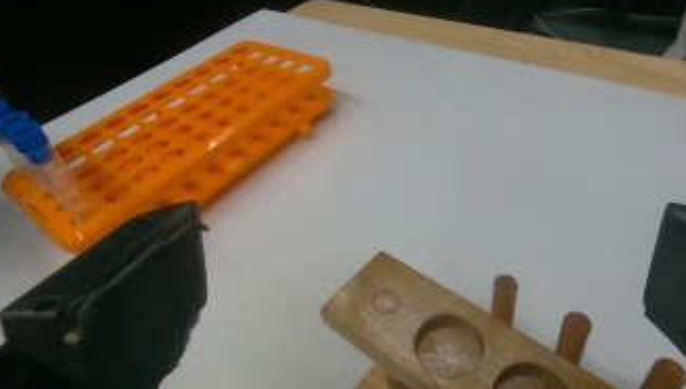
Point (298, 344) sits 256 millimetres from the camera.
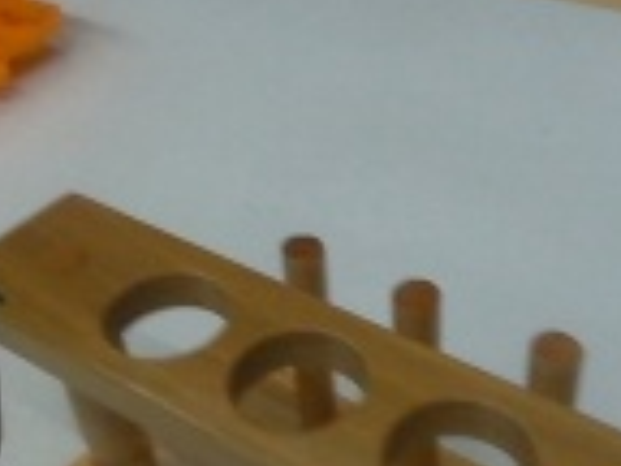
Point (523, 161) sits 342 millimetres from the camera.
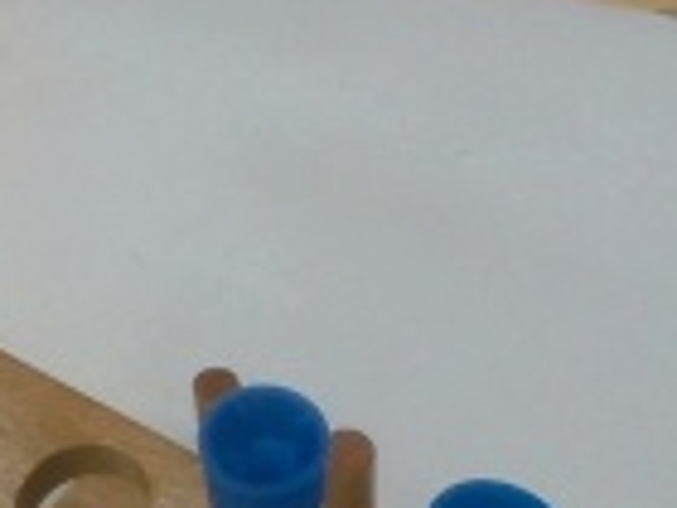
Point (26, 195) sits 362 millimetres from the camera.
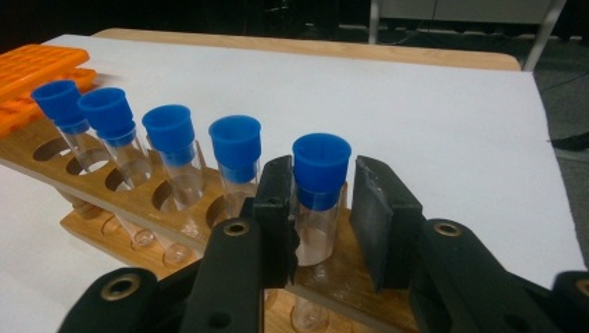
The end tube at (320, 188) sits 77 millimetres from the camera.
